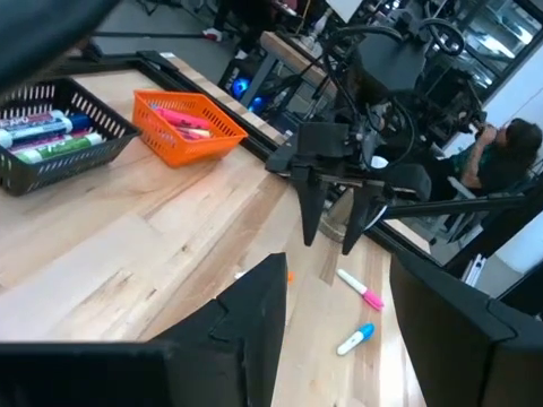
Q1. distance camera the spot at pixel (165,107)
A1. about 0.582 meters

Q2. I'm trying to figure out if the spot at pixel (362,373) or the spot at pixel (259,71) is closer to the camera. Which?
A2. the spot at pixel (362,373)

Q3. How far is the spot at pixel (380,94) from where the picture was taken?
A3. about 0.349 meters

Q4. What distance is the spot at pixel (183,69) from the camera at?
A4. about 0.833 meters

